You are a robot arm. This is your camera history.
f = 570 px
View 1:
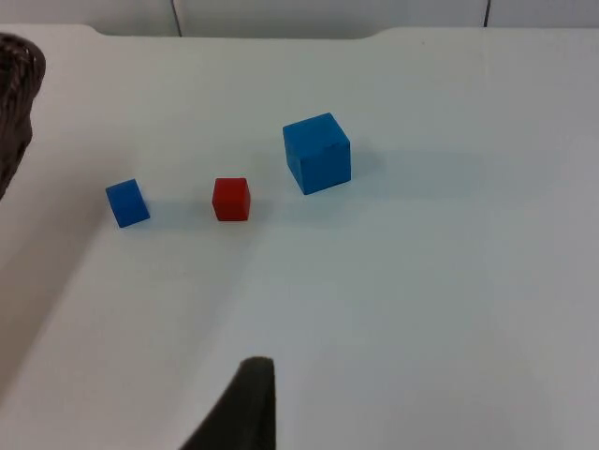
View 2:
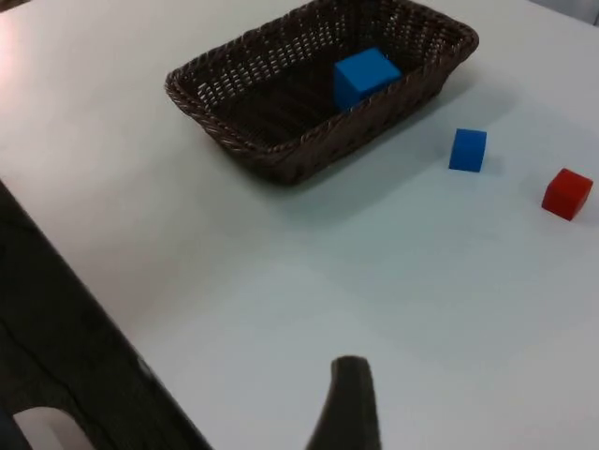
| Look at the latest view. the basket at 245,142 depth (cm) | 50.1 |
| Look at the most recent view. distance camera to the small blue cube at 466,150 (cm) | 54.4 |
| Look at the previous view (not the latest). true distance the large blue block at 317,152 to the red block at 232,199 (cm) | 8.7 |
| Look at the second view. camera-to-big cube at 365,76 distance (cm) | 56.3 |
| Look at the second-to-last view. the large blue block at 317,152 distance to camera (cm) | 51.1 |
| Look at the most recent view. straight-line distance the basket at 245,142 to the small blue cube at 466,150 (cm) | 21.0 |
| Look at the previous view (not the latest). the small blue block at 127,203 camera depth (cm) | 52.2 |
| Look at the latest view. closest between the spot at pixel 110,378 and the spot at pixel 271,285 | spot at pixel 271,285 |
